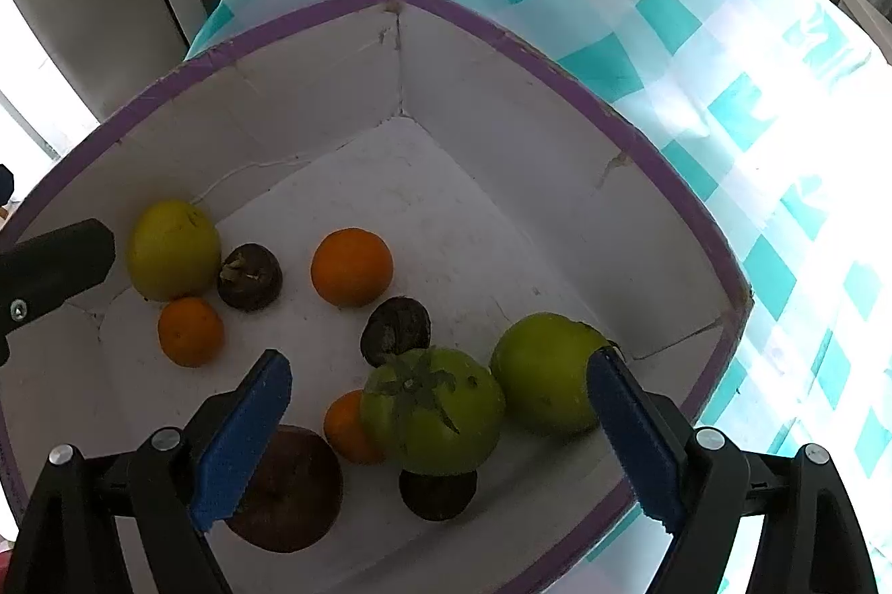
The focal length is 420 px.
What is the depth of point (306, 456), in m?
0.162
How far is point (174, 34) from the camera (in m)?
0.435
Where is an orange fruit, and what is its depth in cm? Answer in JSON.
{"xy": [354, 261], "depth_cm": 21.4}
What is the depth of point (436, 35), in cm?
21.3
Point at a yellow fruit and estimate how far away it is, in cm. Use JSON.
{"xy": [174, 249], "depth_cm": 19.7}
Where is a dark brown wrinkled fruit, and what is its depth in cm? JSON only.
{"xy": [290, 504], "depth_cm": 14.6}
